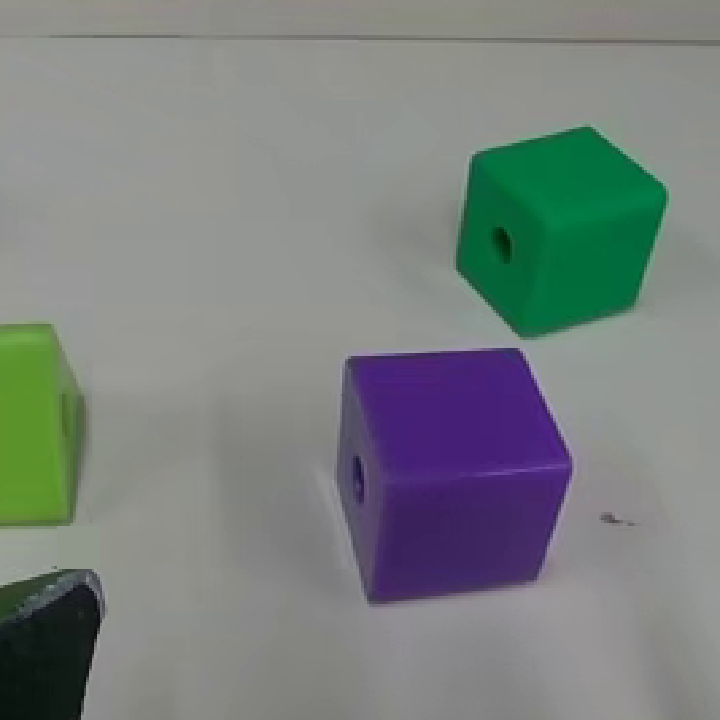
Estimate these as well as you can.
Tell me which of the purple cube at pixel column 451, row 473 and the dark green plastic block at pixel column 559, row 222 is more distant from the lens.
dark green plastic block
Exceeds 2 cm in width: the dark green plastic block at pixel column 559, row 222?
Yes.
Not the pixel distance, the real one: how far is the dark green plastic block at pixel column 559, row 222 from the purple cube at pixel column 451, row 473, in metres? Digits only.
0.077
